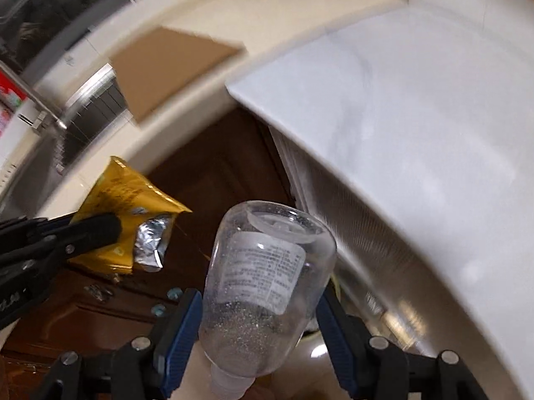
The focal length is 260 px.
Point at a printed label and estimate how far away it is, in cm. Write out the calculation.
Location: (263, 266)
Endpoints: (225, 263), (296, 283)
Size in the image = sqrt((296 - 225)^2 + (283 - 263)^2) = 74 px
Real size ≈ 2.8 cm
Depth = focal length * real size / size in the image = 260 * 2.8 / 74 = 9.8 cm
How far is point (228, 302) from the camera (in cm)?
9.9
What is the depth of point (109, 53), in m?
0.489
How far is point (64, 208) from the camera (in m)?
0.240
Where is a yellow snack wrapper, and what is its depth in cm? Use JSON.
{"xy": [147, 212], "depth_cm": 14.4}
